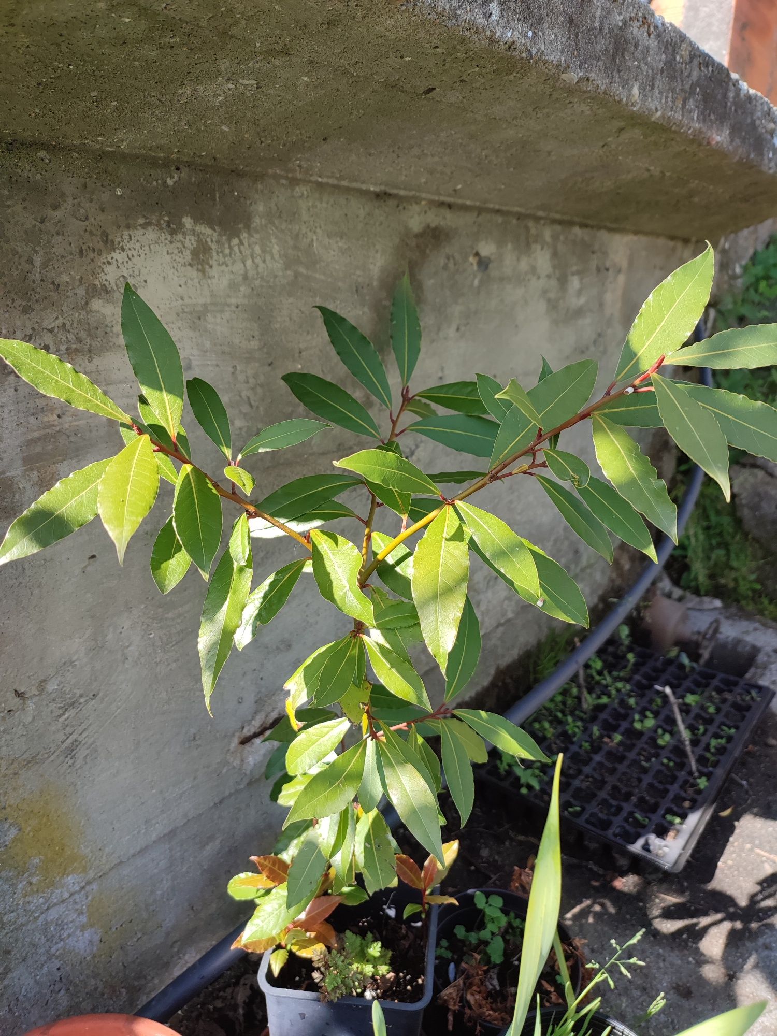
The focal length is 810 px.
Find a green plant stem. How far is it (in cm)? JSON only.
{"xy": [493, 475], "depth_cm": 42.9}
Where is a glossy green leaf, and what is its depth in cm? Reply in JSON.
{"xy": [441, 582], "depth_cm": 39.7}
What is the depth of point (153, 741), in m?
0.629
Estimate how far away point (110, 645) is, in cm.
58.5
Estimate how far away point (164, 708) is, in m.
0.631
